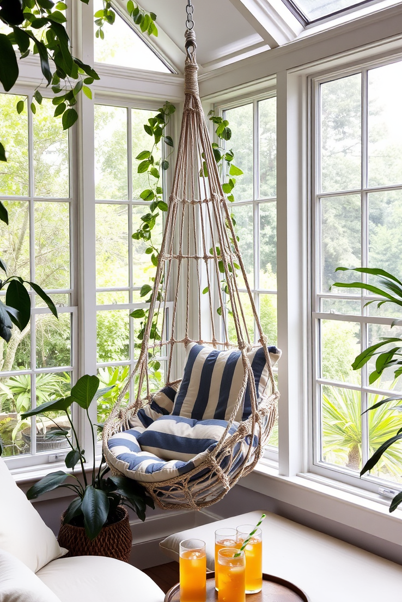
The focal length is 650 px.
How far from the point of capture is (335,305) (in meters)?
3.02

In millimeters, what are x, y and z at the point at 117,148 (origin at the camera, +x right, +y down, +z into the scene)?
(-464, -849, 3617)

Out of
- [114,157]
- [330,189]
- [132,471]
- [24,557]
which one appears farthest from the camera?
[114,157]

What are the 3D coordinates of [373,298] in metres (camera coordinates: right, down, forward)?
(0.74, -0.01, 2.82)

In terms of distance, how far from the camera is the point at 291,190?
10.2ft

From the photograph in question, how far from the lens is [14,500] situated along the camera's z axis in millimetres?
2252

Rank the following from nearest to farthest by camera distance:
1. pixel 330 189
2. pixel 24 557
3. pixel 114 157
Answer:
pixel 24 557
pixel 330 189
pixel 114 157

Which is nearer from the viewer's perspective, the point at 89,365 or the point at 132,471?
the point at 132,471

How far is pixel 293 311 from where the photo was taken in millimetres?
3110

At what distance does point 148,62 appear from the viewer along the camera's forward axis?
3.74 metres

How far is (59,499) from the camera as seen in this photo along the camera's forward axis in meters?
3.25

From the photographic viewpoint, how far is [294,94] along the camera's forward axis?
312cm

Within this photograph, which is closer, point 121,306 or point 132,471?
point 132,471

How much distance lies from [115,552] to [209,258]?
4.63 feet

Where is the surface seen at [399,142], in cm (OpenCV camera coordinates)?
(82, -65, 271)

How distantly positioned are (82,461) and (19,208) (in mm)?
1311

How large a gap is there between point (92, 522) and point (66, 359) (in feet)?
3.71

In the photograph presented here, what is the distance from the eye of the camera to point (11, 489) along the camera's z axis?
2.30 m

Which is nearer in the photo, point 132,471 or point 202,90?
point 132,471

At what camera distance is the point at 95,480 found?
2834 mm

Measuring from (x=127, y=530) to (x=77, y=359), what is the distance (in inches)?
39.6

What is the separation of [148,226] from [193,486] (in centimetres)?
164

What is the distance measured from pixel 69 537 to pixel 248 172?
206 centimetres
